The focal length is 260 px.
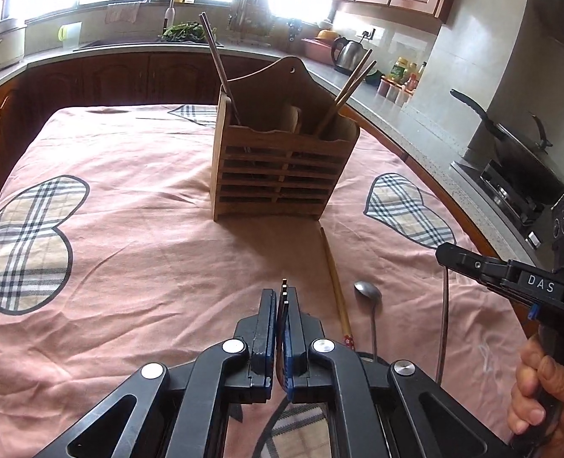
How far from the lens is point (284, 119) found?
26.1 centimetres

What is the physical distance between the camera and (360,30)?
135.9 cm

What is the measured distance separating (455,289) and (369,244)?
0.489 feet

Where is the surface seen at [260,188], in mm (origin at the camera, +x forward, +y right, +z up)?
(284, -23, 44)

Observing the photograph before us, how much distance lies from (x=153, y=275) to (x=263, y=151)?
6.21 inches

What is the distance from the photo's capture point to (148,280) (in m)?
0.212

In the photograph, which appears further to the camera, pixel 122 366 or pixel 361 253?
pixel 361 253

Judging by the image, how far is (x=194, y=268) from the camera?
0.238 meters

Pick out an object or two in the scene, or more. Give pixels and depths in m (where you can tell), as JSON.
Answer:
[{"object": "dark utensil", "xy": [218, 60]}, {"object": "wooden chopstick", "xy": [334, 276], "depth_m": 0.275}, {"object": "kettle", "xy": [349, 54], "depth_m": 1.226}, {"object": "slatted wooden utensil holder", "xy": [284, 162], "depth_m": 0.264}, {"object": "thin metal handle", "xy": [444, 323]}, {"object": "pan", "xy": [517, 154]}]

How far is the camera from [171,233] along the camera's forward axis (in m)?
0.257

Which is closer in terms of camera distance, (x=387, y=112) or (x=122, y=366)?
(x=122, y=366)

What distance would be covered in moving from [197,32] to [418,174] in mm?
1312

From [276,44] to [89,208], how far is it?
5.360 feet

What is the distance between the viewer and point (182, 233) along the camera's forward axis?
262mm

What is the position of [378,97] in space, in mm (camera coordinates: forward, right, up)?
(970, 414, 559)

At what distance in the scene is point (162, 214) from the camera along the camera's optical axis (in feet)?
0.895

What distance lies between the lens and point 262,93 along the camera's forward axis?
0.847 feet

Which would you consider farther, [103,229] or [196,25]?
[196,25]
